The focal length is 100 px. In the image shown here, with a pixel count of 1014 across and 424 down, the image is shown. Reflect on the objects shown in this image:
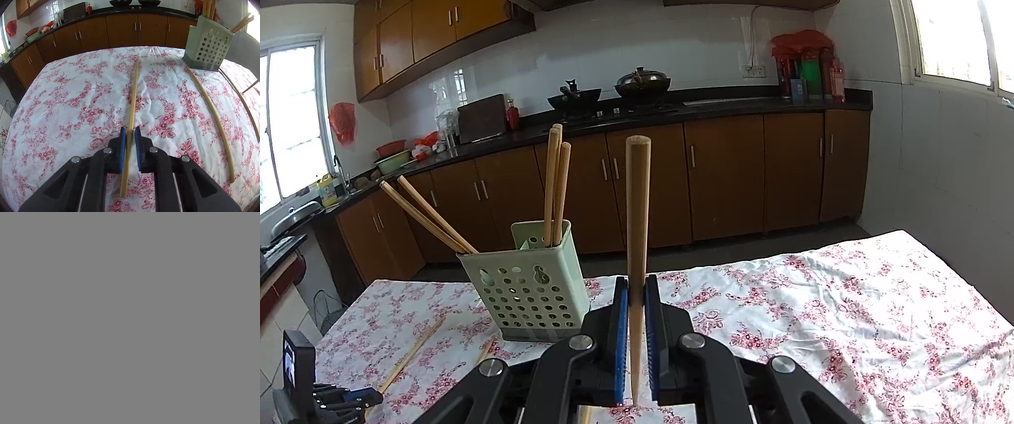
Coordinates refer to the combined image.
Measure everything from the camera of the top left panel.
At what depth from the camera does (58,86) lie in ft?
0.638

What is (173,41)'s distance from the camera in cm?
114.7

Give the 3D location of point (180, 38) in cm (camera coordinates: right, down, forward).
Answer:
(69.3, -92.3, 109.6)

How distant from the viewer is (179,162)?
6.5 cm

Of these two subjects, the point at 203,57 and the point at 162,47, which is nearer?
the point at 203,57

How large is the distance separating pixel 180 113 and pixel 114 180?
0.127 metres

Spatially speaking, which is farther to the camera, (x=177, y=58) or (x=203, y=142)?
(x=177, y=58)

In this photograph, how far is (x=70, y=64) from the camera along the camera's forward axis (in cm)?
25.6

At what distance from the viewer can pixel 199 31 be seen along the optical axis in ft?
0.479

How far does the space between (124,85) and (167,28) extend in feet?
4.407

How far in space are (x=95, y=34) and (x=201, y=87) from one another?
4.340 ft

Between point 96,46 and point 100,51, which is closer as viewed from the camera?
point 100,51

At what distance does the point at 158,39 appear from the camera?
1.128 meters

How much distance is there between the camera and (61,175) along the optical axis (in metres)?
0.048

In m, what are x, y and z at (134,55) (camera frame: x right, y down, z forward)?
(0.013, -0.133, 0.256)

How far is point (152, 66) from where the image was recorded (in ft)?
0.728

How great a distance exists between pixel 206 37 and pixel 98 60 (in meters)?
0.276
